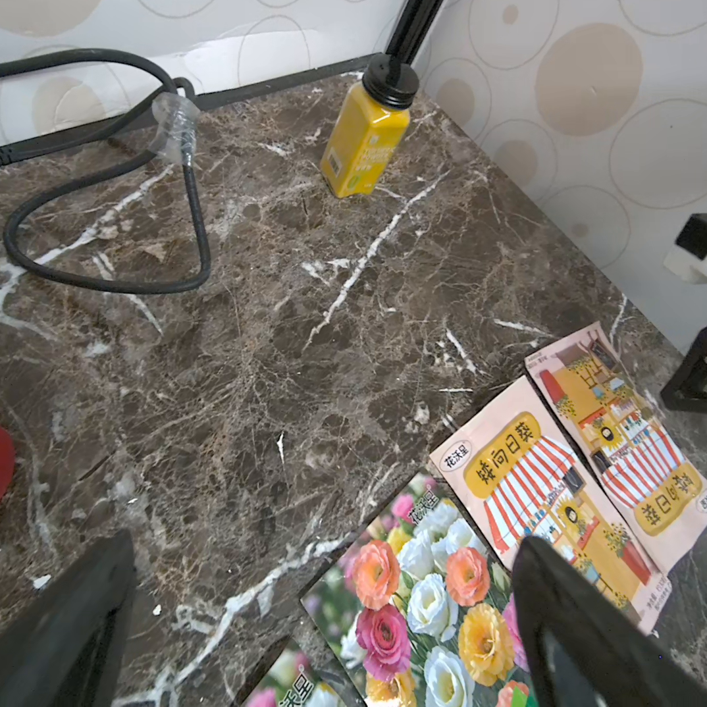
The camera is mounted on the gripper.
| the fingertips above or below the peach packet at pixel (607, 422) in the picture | below |
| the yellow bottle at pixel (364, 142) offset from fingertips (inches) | 1 to the right; 2 up; 12 forward |
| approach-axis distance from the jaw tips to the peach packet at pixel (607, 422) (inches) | 9 |
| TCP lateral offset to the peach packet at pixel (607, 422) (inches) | 10 to the right |
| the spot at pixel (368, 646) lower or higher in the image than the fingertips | lower |
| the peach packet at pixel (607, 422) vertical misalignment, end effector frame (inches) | 6 down |
